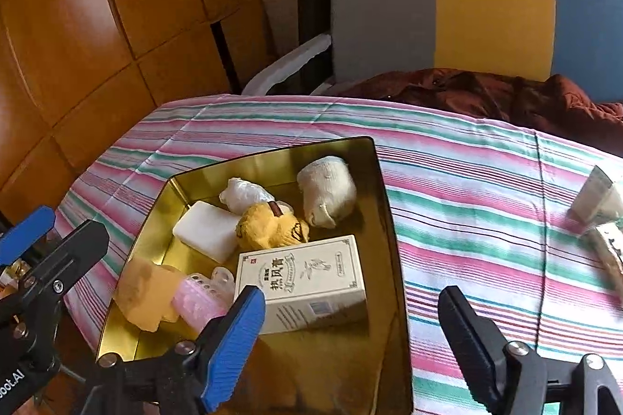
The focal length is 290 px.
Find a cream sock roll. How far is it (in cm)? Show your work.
Pixel: (328, 191)
Opposite edges: (302, 197), (356, 187)
Size in the image = √((356 − 302)² + (197 − 187)²) = 55 px
Physical size ≈ 5.5 cm
Depth = focal length × physical size ÷ size in the image = 290 × 5.5 ÷ 55 = 29.0 cm
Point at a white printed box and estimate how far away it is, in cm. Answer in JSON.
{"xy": [305, 282], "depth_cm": 20.2}
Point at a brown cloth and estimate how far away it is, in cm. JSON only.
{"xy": [522, 97], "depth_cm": 62.3}
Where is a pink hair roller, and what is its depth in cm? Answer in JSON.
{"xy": [200, 302], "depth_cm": 21.7}
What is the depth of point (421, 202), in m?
0.312
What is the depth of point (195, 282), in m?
0.237
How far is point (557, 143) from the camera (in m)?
0.357
